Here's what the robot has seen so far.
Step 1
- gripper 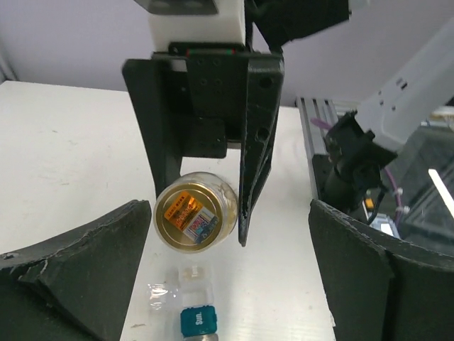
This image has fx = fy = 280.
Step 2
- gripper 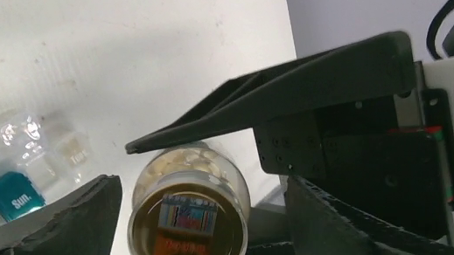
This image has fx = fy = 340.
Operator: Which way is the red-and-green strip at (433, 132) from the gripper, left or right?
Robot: right
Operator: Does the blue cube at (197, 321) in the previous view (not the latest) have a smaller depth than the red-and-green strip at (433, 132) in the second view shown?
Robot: No
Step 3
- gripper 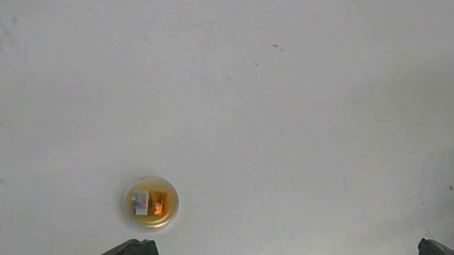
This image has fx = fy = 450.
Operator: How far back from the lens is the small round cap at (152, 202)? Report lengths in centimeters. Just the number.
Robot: 32.4
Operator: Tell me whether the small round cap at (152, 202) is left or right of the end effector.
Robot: left
